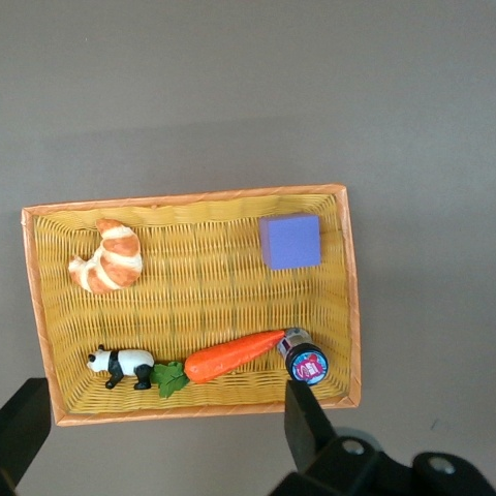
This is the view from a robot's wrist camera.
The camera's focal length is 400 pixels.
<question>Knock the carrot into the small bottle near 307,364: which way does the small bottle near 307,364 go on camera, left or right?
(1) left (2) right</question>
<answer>2</answer>
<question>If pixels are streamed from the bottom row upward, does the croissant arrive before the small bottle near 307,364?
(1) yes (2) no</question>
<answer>2</answer>
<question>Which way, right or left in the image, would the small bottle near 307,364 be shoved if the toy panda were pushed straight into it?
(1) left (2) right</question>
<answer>2</answer>
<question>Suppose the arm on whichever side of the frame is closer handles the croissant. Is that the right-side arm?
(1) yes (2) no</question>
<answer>2</answer>
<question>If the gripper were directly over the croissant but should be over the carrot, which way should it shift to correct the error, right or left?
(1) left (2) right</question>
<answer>2</answer>
